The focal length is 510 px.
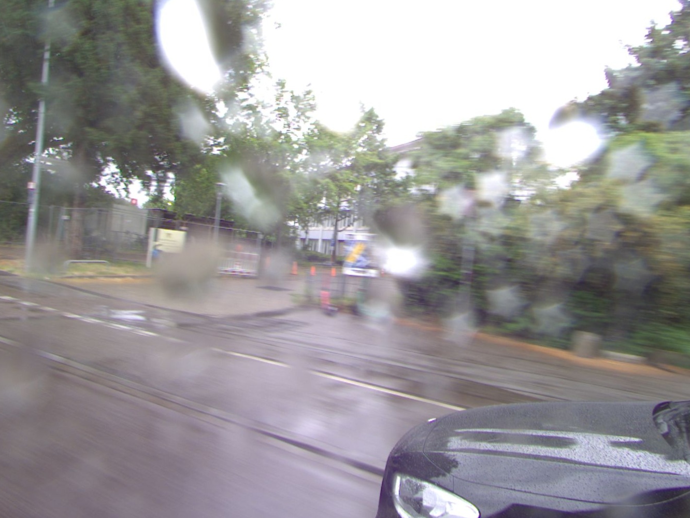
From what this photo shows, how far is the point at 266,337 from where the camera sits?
9047 millimetres

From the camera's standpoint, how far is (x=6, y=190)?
2521cm

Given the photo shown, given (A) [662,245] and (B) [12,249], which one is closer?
(A) [662,245]

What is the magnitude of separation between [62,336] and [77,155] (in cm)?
1194

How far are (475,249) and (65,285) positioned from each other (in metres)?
10.9

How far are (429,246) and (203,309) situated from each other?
5622mm

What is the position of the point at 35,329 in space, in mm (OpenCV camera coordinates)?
(-4869, 1065, 7933)

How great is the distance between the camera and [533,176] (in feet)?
38.0

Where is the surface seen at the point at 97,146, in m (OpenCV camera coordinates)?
(-7.36, -3.21, 15.17)

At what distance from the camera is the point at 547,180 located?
1186cm

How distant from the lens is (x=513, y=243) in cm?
1074

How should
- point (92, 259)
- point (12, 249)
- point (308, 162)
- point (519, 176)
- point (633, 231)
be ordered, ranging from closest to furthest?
1. point (633, 231)
2. point (519, 176)
3. point (92, 259)
4. point (12, 249)
5. point (308, 162)

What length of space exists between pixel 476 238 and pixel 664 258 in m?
3.52

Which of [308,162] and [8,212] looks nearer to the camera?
[8,212]

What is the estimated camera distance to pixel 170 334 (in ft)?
27.8

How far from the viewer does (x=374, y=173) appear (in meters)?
43.6

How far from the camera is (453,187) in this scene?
12472 mm

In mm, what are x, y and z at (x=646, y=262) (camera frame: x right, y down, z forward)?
(5295, 65, 9080)

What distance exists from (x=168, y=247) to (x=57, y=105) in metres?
6.66

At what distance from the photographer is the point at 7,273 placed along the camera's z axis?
14.7m

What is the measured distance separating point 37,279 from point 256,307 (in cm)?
642

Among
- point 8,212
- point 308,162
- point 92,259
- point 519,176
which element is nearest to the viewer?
point 519,176

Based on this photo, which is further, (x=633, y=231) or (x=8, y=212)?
(x=8, y=212)
